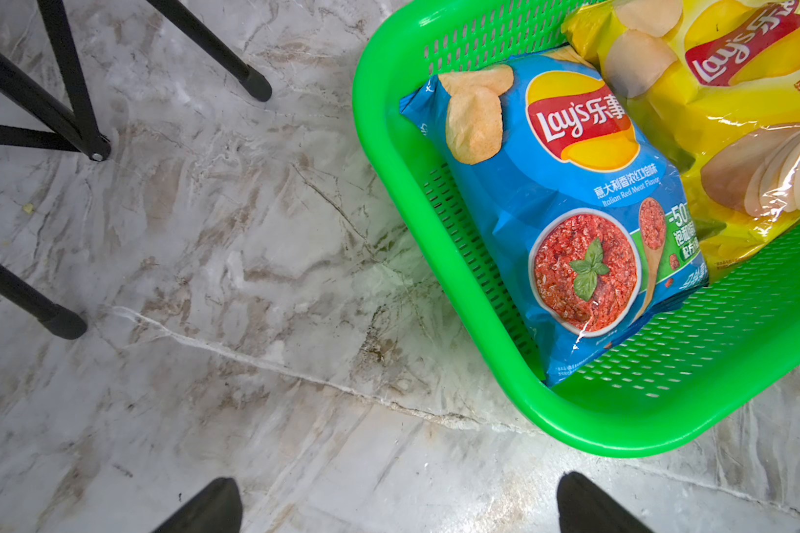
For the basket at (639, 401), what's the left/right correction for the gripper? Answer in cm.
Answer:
Right 12.8 cm.
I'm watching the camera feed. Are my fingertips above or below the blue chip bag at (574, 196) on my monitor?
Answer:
Below.
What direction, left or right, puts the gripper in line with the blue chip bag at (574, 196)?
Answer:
Right.
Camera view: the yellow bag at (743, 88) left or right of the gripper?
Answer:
Right.
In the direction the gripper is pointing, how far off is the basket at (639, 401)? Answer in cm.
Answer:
7.0 cm.
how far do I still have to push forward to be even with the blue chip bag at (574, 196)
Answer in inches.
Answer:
5.3 in.
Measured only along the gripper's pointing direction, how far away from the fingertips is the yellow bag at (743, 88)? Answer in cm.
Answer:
17.0 cm.
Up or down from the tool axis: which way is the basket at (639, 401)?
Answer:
Down.
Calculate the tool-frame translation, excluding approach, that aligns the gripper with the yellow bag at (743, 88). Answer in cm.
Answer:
Right 20.9 cm and up 10.7 cm.
